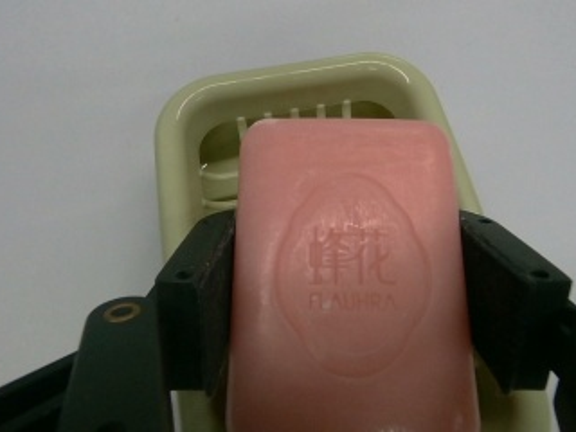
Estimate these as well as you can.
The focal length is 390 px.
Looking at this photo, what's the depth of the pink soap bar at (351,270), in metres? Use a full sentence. From where the picture was taken, the pink soap bar at (351,270) is about 0.078 metres away.
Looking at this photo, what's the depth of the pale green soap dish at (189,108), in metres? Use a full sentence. From where the picture was taken, the pale green soap dish at (189,108) is about 0.116 metres away.
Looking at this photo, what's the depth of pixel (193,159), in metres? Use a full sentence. From where the picture was taken, pixel (193,159) is about 0.116 metres away.
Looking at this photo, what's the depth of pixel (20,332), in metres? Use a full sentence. From where the picture was taken, pixel (20,332) is about 0.126 metres away.
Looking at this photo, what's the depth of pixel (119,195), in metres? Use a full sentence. From where the picture was taken, pixel (119,195) is about 0.141 metres away.
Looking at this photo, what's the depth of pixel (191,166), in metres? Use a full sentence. From where the picture was taken, pixel (191,166) is about 0.114 metres away.
